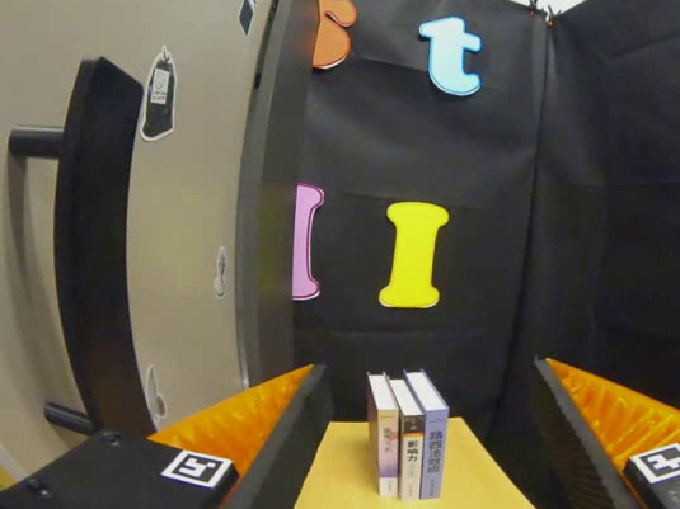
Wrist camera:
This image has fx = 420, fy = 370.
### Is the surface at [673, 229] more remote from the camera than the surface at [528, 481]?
no

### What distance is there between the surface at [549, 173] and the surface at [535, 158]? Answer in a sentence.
From the surface at [549, 173] to the surface at [535, 158] it is 8.4 cm.

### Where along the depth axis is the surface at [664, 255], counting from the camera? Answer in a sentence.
Looking through the camera, the surface at [664, 255] is about 61.8 cm away.

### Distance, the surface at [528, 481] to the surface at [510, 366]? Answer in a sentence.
A straight line from the surface at [528, 481] to the surface at [510, 366] would be 42.1 cm long.

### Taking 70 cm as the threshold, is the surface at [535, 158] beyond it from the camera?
yes

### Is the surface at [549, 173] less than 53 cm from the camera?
no

